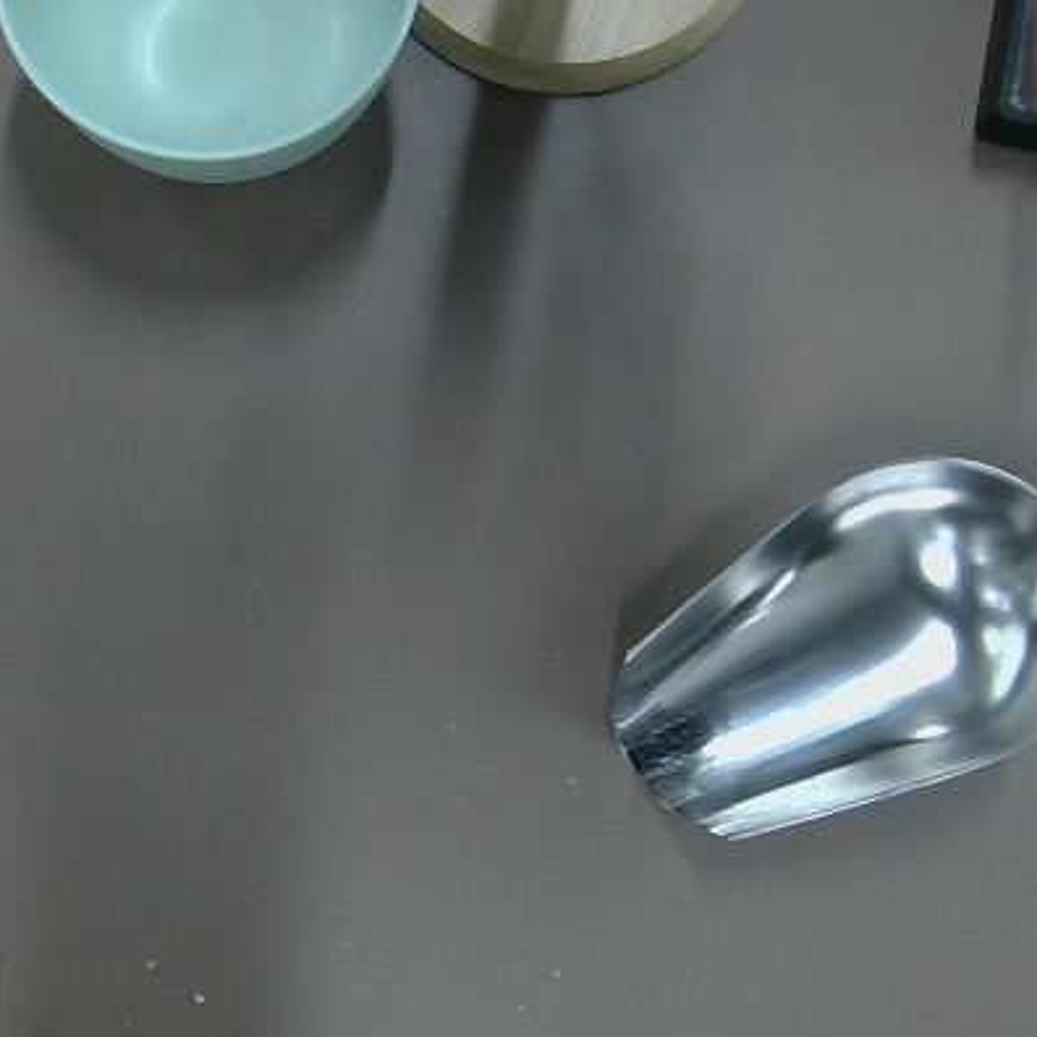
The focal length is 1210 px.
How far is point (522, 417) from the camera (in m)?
0.419
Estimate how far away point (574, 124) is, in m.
0.428
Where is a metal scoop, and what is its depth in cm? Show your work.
Position in the image: (904, 635)
Edges: (875, 470), (974, 765)
Apparent span = √((974 - 875)² + (765 - 470)²) = 311 px
True span ≈ 9.8 cm
Depth = focal length × true span / apparent span = 1210 × 9.8 / 311 = 38.1 cm
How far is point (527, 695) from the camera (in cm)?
41.0
